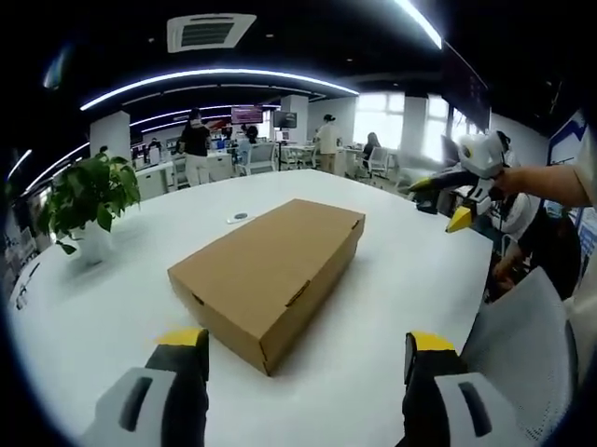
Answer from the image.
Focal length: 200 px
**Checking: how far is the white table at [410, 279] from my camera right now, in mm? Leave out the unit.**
335

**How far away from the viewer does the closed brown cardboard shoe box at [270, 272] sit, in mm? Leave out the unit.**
203

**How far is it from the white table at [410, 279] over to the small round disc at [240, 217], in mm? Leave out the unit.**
472

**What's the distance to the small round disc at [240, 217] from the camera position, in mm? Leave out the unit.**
549

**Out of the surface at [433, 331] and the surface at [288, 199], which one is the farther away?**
surface at [288, 199]

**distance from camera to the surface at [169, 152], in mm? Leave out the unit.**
3787

